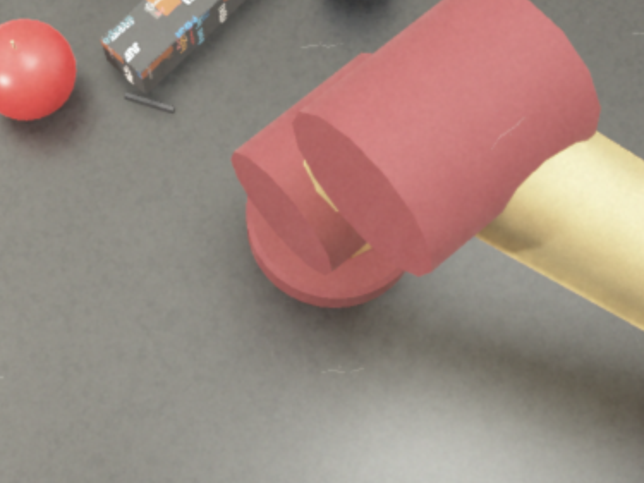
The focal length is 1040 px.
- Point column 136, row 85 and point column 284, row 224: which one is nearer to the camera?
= point column 284, row 224
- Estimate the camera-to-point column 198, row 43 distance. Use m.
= 0.822
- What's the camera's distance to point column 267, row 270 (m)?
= 0.750
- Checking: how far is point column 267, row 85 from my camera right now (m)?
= 0.817
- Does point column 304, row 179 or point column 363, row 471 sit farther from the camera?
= point column 363, row 471
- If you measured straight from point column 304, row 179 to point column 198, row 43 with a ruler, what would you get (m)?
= 0.260
